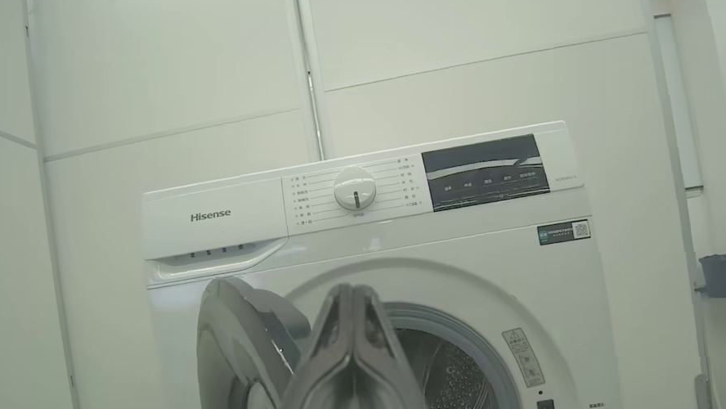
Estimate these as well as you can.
The surface at (296, 289) and the grey bin at (722, 275) sit about 3294 millimeters from each other.
Between the grey bin at (722, 275) and the surface at (249, 109), the nearer to the camera turns out to be the surface at (249, 109).
Comparing the surface at (465, 202) and the surface at (73, 97), the smaller distance from the camera belongs to the surface at (465, 202).
Along the camera's viewing axis, the surface at (723, 42) is 2647 millimeters out.
